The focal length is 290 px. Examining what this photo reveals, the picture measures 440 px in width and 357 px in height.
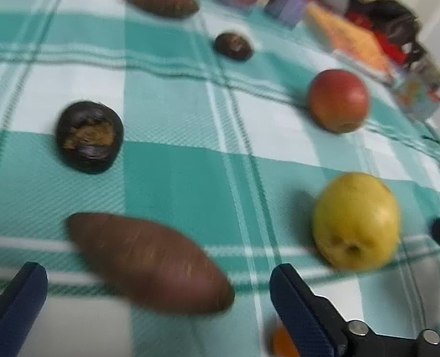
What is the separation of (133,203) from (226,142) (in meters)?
0.089

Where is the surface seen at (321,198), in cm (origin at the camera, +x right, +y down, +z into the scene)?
(6.9, 1.3, 18.9)

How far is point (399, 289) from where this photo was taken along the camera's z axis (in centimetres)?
22.1

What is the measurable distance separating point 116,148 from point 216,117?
97mm

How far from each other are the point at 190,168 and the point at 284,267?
101mm

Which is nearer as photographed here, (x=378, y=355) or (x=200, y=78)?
(x=378, y=355)

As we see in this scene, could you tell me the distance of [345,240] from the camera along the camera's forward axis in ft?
0.560

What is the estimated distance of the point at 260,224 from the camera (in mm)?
190

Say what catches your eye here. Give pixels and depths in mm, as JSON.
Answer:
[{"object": "orange book", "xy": [352, 40], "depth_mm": 512}, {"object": "brown sweet potato", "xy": [151, 266], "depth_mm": 113}, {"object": "red apple", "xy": [339, 99], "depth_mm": 259}, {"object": "yellow fruit", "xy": [355, 221], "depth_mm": 165}, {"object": "dark round fruit", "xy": [90, 142], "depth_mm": 148}]

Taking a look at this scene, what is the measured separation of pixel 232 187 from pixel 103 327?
11.9cm

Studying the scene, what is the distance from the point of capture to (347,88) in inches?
10.02

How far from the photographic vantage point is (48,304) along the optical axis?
0.111m

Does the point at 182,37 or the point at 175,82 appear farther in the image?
the point at 182,37

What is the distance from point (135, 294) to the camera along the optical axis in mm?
115

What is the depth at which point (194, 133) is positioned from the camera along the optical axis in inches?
8.28

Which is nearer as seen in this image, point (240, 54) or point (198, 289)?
point (198, 289)

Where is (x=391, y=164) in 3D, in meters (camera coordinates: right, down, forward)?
(0.224, -0.019, 0.333)

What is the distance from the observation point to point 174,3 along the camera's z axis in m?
0.283
